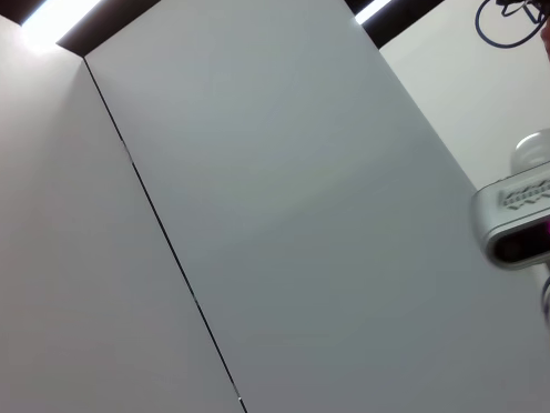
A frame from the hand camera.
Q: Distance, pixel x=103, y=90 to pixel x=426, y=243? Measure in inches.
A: Around 23.5 inches.
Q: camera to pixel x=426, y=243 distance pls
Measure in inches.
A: 34.5 inches from the camera.
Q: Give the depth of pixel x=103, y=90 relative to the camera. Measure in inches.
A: Approximately 44.5 inches.
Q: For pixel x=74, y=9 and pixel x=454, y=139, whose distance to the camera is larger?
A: I'd go with pixel x=74, y=9.
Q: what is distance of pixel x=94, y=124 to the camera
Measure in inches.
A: The depth is 41.2 inches.
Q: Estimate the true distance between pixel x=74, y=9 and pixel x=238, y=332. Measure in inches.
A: They're about 115.4 inches apart.
